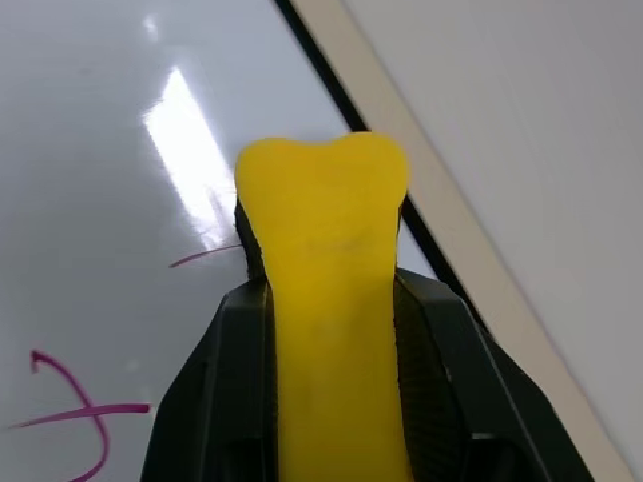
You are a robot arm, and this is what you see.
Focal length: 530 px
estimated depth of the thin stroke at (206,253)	0.11 meters
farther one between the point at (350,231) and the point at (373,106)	The point at (373,106)
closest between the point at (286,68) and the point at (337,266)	The point at (337,266)
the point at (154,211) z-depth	0.11 meters
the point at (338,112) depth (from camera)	0.12 meters
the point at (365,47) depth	0.13 meters
